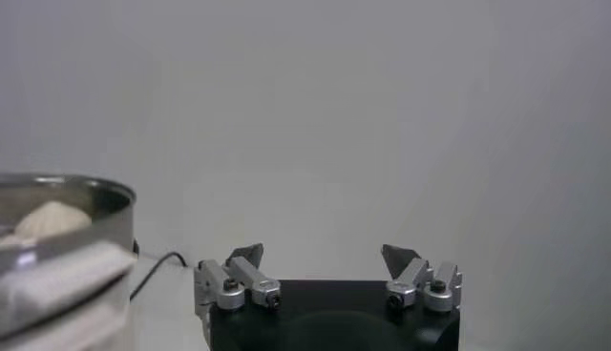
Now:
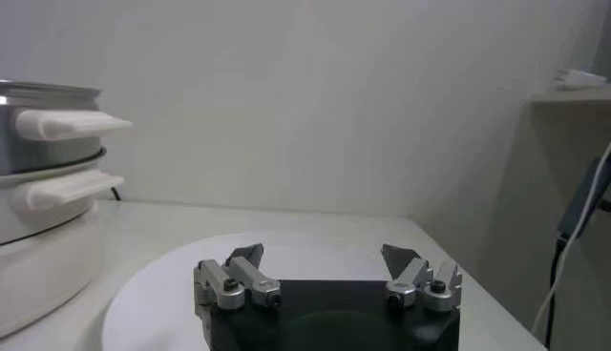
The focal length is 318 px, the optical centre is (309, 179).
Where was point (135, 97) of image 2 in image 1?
[204, 168]
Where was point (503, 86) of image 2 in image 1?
out of view
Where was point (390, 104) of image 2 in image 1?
[497, 195]
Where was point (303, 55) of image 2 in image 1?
[380, 131]
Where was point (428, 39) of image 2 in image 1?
[563, 110]
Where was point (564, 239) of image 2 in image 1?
out of view
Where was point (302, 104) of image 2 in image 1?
[376, 187]
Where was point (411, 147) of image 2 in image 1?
[528, 254]
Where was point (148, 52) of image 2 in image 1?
[218, 125]
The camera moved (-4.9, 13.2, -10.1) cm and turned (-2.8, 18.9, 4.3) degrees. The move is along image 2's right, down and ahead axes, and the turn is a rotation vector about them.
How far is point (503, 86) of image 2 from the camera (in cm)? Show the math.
Match in image 1: out of view, so can't triangulate
Depth by eye ≈ 62.2 cm
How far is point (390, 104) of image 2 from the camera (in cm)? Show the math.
Match in image 1: (497, 195)
Lens distortion: small
With the camera's turn undone = (497, 195) rotated by (2.8, -18.9, -4.3) degrees = (375, 170)
Shift in y = 170 − 104 = 66 px
Pixels from centre = 170 − 179 = -9 px
Depth = (focal length × move down − pixels from centre × move ahead) / shift = (318 × 13.2 − (-9) × (-10.1)) / 66 = (4197.6 − 90.9) / 66 = 4106.7 / 66 = 62.2 cm
